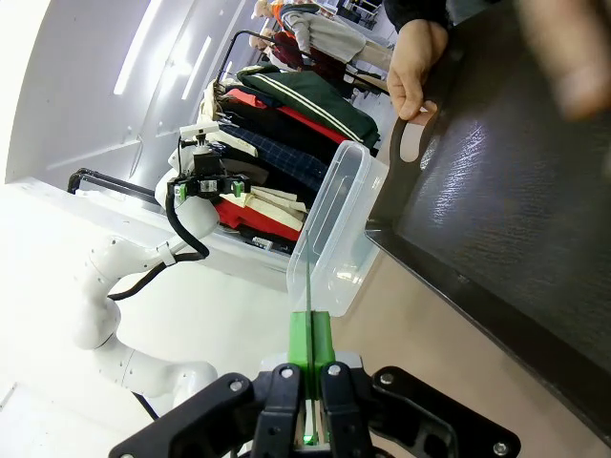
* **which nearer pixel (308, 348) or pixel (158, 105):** pixel (308, 348)
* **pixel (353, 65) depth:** 3.0 m
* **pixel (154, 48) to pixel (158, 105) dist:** 1.0 m
